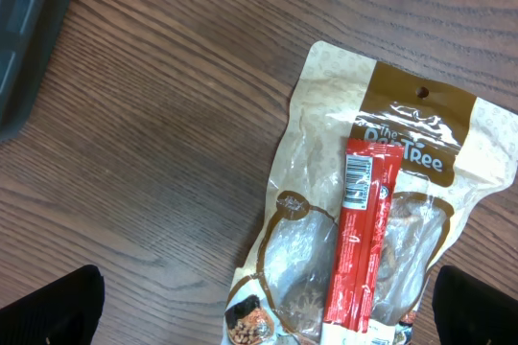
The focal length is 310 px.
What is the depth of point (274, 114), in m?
0.22
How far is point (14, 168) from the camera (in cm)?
23.5
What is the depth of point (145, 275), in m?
0.25
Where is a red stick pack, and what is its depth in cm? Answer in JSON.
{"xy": [372, 157], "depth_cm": 18.7}
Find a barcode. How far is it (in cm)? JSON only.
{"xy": [357, 182], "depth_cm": 18.9}
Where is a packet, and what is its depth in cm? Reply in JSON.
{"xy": [360, 100], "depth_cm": 19.7}
